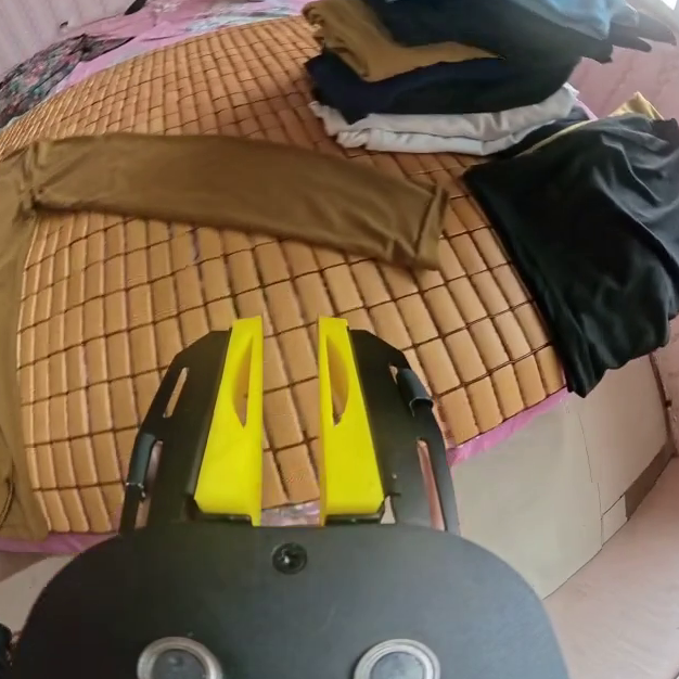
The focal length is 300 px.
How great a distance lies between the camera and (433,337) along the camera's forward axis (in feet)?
0.749

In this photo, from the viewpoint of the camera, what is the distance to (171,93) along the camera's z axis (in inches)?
12.45

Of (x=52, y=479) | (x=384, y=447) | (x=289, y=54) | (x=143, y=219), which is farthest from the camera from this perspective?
(x=289, y=54)

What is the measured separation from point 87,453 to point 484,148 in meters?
0.478

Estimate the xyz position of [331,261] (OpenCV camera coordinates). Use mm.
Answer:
(-6, -62, 242)

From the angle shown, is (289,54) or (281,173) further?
(289,54)

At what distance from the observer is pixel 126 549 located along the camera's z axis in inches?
1.56

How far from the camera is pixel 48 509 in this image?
0.515 feet

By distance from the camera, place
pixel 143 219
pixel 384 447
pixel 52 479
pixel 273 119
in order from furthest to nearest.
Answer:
1. pixel 273 119
2. pixel 143 219
3. pixel 52 479
4. pixel 384 447

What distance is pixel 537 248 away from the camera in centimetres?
24.1

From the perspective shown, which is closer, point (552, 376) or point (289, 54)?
point (552, 376)

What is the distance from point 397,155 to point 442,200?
7.0 cm

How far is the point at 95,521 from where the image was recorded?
0.538 ft

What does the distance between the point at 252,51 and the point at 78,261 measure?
0.456 meters

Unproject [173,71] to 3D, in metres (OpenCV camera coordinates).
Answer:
(-0.265, -0.461, 0.340)

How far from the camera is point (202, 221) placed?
0.243m

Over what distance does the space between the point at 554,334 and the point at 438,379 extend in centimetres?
12.0

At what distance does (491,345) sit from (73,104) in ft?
2.500

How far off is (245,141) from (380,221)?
6.94 inches

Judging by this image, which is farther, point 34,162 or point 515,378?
point 34,162

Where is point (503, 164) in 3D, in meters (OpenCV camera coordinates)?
(0.165, -0.162, 0.245)

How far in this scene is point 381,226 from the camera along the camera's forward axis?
252mm

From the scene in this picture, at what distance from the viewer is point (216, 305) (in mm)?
223
